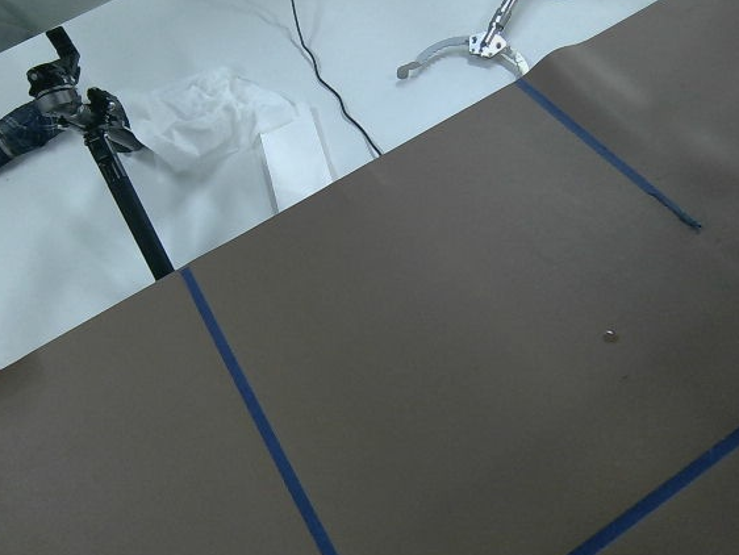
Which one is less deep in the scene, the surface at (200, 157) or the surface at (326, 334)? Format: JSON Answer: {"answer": "surface at (326, 334)"}
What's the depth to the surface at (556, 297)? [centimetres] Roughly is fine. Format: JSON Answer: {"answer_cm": 51}
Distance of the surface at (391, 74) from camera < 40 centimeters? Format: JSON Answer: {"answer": false}
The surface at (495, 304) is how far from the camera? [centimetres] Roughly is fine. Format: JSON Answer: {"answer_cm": 51}
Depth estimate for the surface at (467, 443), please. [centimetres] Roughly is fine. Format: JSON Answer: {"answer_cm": 45}
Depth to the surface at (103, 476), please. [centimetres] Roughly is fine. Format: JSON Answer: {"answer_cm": 48}
